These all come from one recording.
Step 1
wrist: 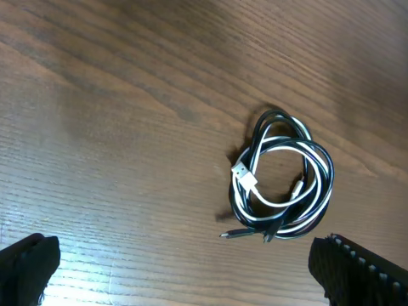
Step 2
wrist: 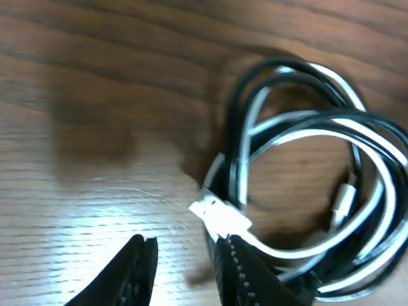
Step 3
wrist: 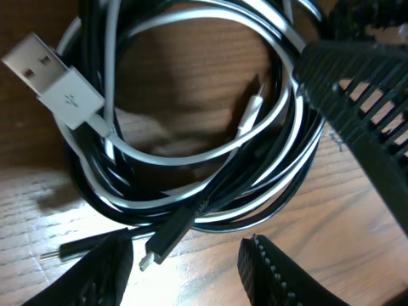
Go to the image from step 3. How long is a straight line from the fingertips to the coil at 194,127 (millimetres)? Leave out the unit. 56
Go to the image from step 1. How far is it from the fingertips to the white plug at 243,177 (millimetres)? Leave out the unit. 167
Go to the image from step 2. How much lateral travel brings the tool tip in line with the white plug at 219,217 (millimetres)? 15 right
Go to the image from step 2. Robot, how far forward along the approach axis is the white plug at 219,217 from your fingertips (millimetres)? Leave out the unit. 24
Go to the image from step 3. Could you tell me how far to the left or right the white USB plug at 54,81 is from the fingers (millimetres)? 37 left
